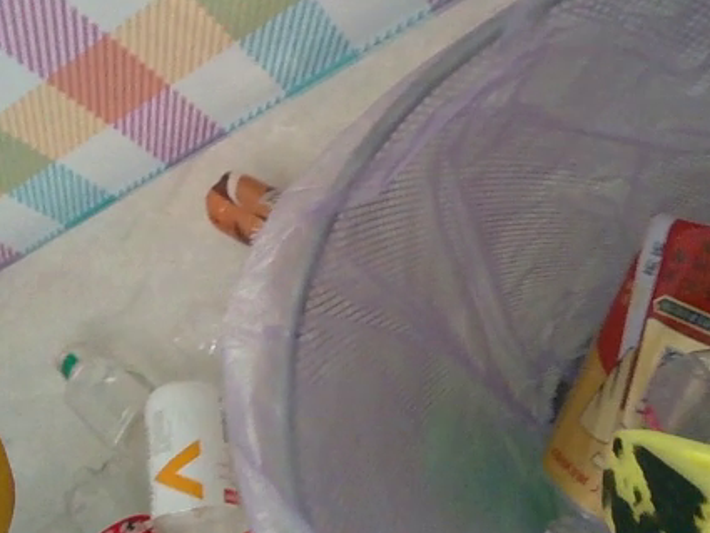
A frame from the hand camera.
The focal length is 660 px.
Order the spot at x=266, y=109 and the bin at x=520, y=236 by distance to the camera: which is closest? the bin at x=520, y=236
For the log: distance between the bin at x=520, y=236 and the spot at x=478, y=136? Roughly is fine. approximately 77 mm
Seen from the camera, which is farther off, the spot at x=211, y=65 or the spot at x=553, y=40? the spot at x=211, y=65
